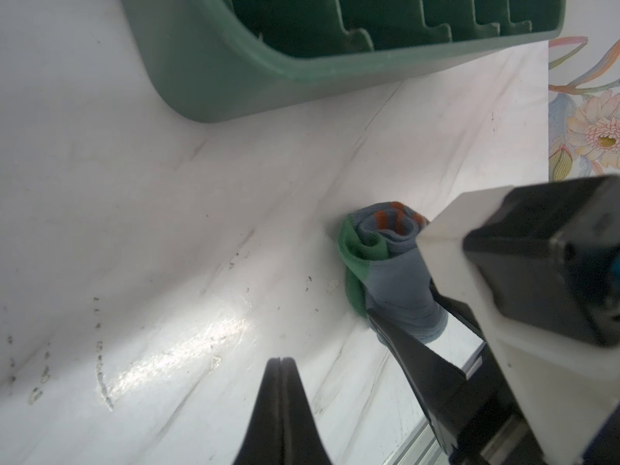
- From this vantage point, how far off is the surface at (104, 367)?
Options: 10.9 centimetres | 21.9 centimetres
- 10.9 centimetres
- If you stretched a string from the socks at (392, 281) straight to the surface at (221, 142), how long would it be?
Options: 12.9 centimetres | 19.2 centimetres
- 12.9 centimetres
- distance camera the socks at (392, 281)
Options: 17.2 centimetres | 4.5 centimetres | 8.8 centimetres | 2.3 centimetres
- 17.2 centimetres
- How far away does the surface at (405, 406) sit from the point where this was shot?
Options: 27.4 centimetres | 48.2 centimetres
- 27.4 centimetres
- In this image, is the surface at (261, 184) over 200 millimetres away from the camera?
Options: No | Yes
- No
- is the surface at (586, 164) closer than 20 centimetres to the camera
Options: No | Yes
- No
